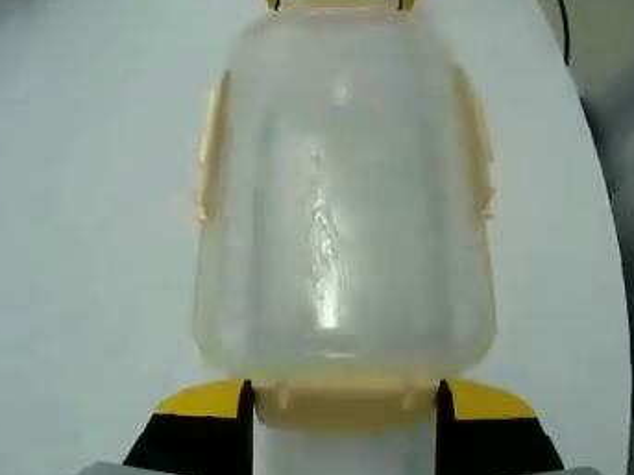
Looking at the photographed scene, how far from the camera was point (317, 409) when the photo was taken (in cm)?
11.9

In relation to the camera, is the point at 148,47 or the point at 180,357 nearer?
the point at 180,357

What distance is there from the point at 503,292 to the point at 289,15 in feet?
0.637

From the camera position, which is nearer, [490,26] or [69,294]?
[69,294]

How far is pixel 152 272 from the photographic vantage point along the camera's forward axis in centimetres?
22.7

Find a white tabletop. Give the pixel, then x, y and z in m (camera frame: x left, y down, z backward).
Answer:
[43,224], at (0.209, -0.004, -0.245)

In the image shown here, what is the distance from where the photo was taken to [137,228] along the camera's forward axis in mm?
236

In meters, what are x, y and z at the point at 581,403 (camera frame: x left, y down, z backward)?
(-0.155, 0.106, -0.181)

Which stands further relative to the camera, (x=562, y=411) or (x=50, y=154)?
(x=50, y=154)

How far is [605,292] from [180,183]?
0.930 feet

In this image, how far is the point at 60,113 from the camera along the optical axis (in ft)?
0.896

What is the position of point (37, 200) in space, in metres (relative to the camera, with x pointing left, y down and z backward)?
(0.222, -0.023, -0.251)

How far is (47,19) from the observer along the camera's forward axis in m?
0.322

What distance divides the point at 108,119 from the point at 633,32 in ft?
6.667

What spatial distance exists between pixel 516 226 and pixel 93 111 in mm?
322

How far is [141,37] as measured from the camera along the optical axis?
0.287 meters

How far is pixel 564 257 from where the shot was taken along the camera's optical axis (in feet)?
0.679

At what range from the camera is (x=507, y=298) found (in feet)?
0.672
